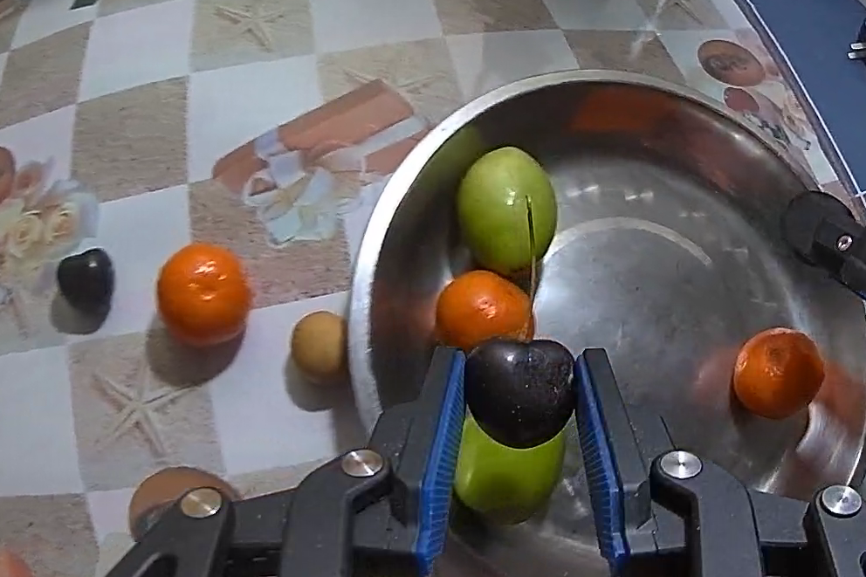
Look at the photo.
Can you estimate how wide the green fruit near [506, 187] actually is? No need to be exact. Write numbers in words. Four centimetres.
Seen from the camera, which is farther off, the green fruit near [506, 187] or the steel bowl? The steel bowl.
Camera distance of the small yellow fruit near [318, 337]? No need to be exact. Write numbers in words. Seventeen centimetres.
